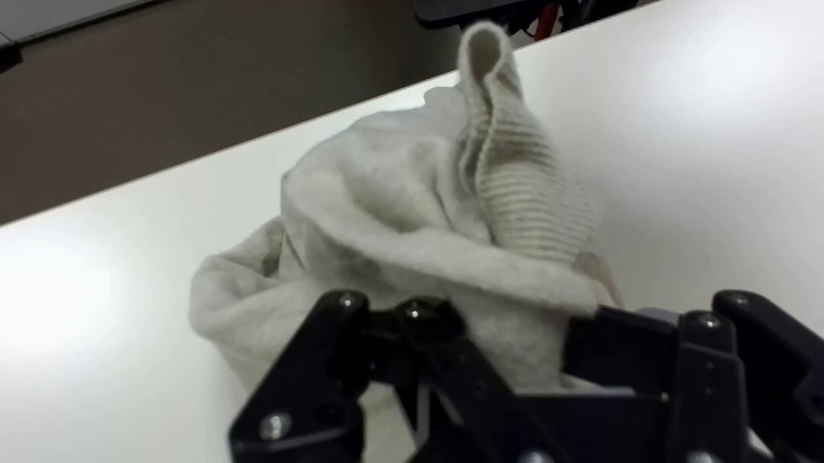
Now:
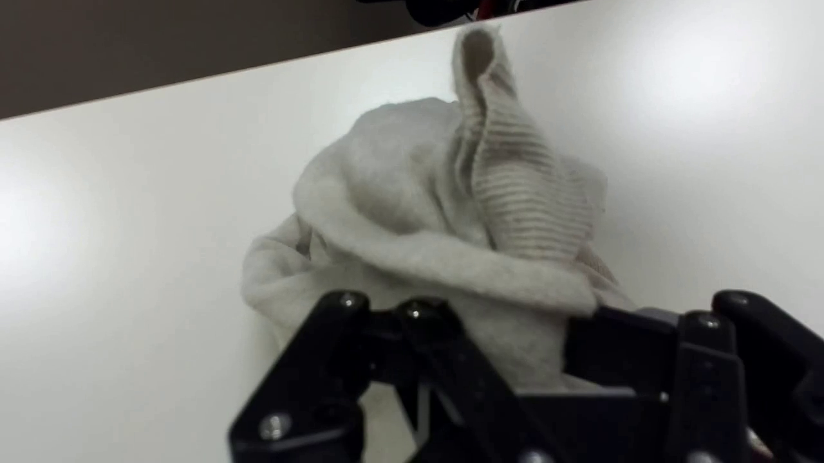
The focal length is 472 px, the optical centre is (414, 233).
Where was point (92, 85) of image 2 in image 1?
[139, 150]
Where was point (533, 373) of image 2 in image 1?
moved
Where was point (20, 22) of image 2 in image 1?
[68, 98]
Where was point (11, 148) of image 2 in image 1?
[111, 222]
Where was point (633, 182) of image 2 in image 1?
[781, 183]
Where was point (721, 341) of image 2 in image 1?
on the gripper
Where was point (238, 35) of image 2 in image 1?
[273, 84]
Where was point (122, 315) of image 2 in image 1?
[243, 390]
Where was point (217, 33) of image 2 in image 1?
[252, 85]
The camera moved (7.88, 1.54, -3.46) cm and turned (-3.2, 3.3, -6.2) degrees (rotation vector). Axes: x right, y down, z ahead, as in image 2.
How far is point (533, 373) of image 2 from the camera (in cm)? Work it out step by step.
Match in image 1: it moved, so can't triangulate
Estimated depth ≈ 12.4 cm
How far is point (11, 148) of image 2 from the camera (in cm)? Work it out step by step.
Match in image 1: (111, 222)
Lens distortion: small
With the camera's turn undone = (111, 222) rotated by (3.2, -3.3, 6.2) degrees = (74, 159)
Shift in x = 74 − 11 = 63 px
Pixels from centre = 74 − 414 = -340 px
Depth = (focal length × move right − pixels from centre × move ahead) / shift = (472 × 7.88 − (-340) × (-3.46)) / 63 = (3719.36 − 1176.4) / 63 = 2542.96 / 63 = 40.4 cm
